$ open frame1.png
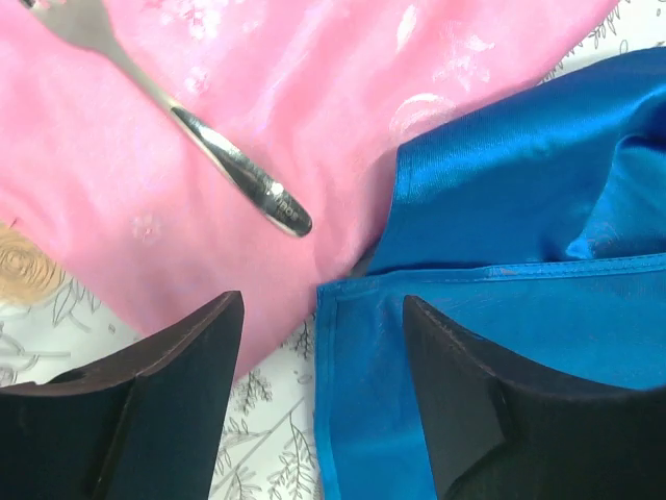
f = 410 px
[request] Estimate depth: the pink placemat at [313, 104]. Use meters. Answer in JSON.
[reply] {"estimate_m": 0.167}
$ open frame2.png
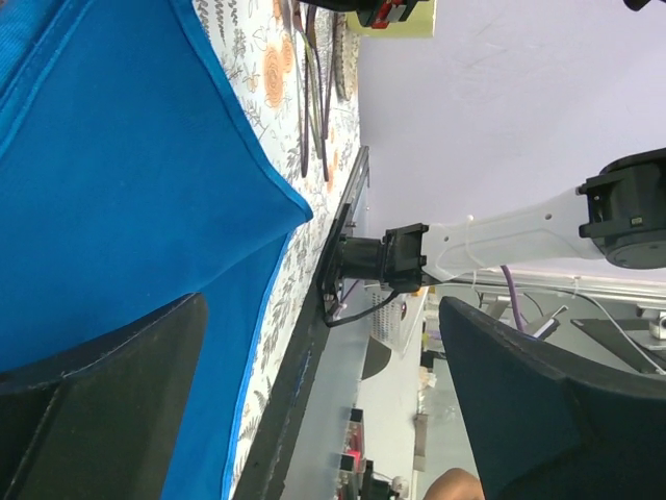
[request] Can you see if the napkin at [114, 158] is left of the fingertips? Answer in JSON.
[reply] {"estimate": true}
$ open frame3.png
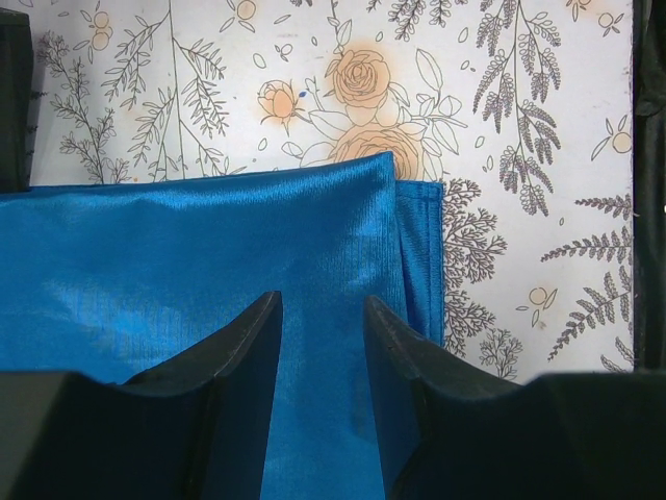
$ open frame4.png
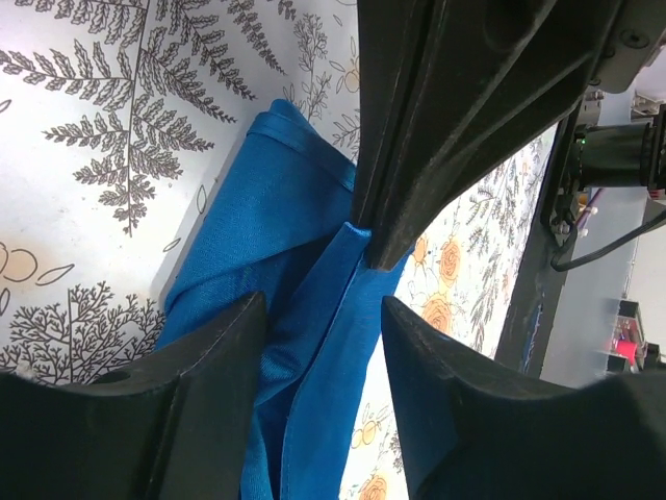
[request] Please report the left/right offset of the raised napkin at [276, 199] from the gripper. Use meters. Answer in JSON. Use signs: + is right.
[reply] {"right_m": -0.015}
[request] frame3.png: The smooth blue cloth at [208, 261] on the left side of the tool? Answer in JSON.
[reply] {"estimate": true}
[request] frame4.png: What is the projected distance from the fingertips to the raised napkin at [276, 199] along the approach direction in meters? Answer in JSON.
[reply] {"estimate_m": 0.019}
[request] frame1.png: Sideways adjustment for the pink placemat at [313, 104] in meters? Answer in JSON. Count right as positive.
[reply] {"right_m": -0.004}
